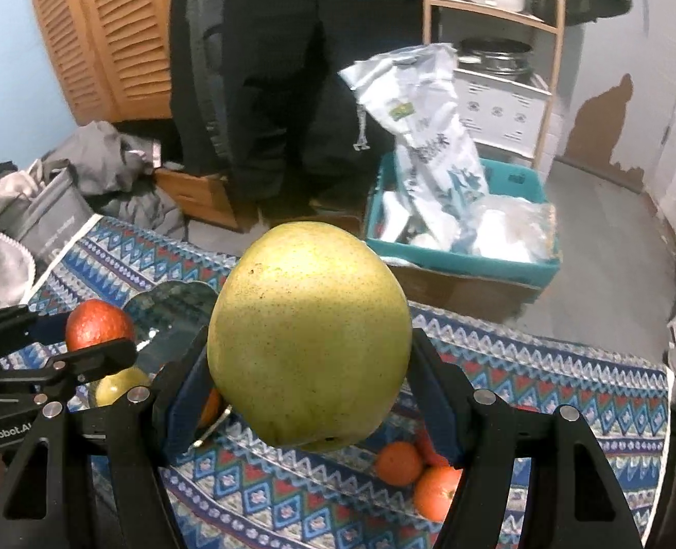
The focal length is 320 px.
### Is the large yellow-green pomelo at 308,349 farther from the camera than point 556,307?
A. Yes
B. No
B

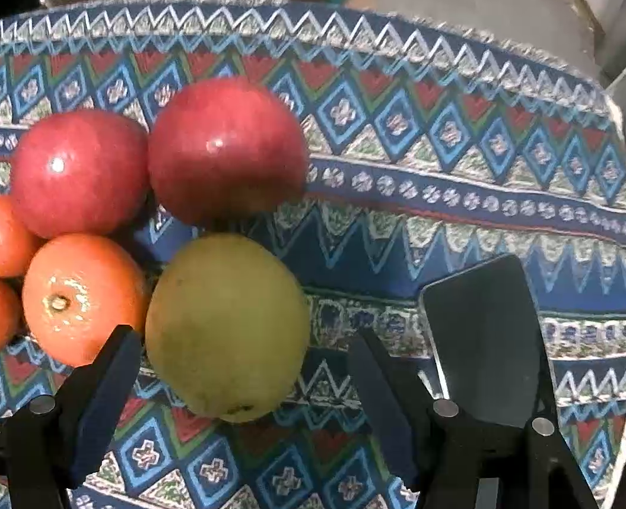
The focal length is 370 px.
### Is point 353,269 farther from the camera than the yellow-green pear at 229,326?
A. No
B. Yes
B

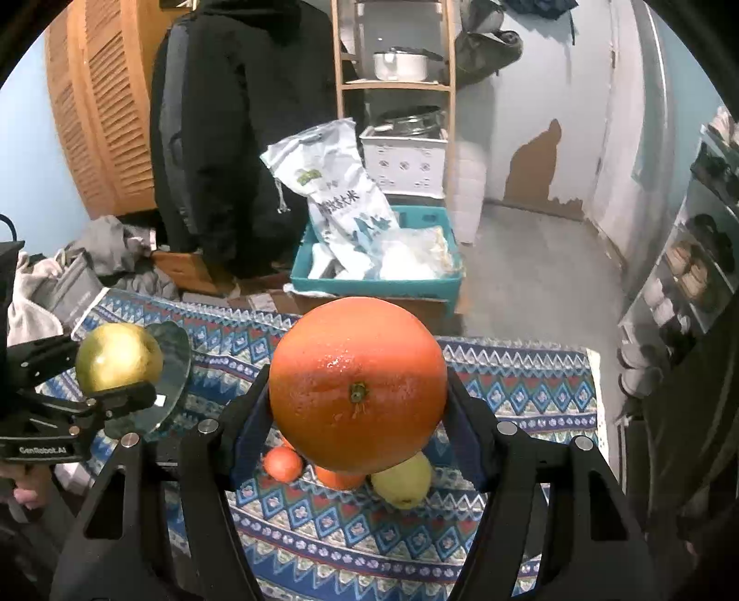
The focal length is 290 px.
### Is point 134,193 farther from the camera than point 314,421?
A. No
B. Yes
B

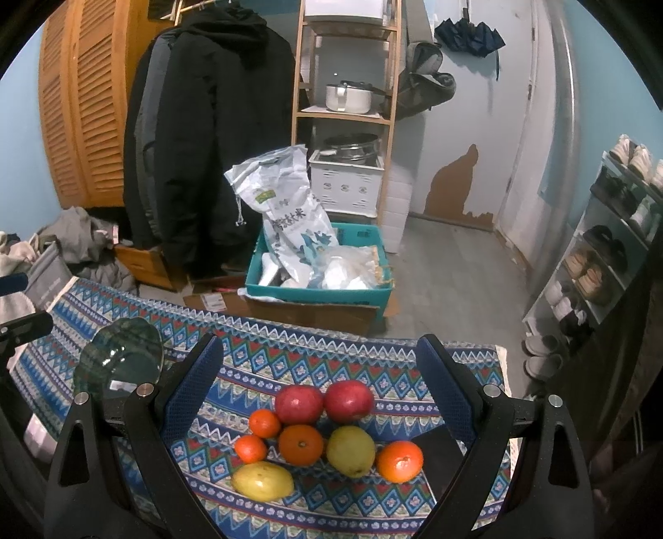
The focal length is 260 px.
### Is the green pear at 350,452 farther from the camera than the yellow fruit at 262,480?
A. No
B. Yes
B

